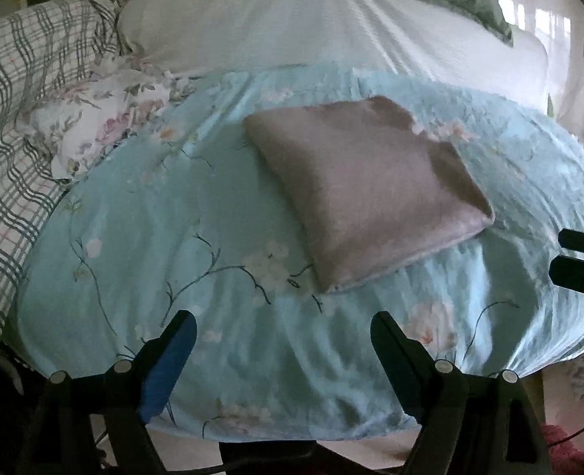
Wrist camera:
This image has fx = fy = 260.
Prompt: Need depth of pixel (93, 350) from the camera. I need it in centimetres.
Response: 16.8

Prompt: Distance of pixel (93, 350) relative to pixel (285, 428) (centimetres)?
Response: 18.4

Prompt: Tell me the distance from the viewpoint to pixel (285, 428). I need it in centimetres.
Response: 15.2

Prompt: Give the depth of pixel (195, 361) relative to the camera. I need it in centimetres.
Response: 17.2

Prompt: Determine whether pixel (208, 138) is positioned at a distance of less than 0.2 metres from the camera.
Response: no

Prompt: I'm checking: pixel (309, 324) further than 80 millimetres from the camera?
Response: yes

